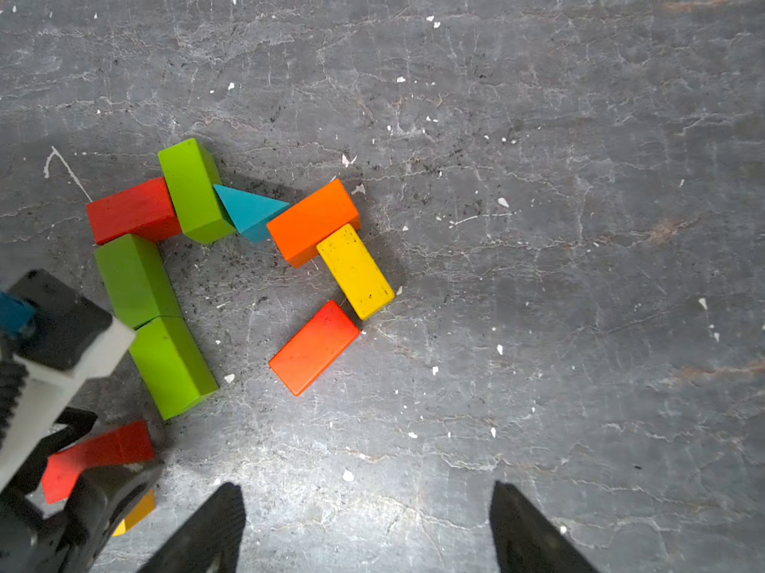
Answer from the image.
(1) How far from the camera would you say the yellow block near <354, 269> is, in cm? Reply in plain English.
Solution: In this image, the depth of the yellow block near <354, 269> is roughly 23.4 cm.
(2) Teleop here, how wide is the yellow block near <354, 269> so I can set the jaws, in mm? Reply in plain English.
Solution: The true width of the yellow block near <354, 269> is 28 mm.
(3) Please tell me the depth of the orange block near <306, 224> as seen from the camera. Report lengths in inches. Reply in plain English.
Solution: The orange block near <306, 224> has a depth from the camera of 9.3 in.
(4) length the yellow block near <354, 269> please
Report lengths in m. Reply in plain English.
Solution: At its longest, the yellow block near <354, 269> measures roughly 0.058 m.
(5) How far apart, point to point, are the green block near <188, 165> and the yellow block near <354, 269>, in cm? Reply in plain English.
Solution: The 3D distance between the green block near <188, 165> and the yellow block near <354, 269> comes to 13.7 cm.
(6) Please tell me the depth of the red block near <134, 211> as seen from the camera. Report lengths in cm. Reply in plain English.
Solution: The estimated depth of the red block near <134, 211> from the camera is 24.1 cm.
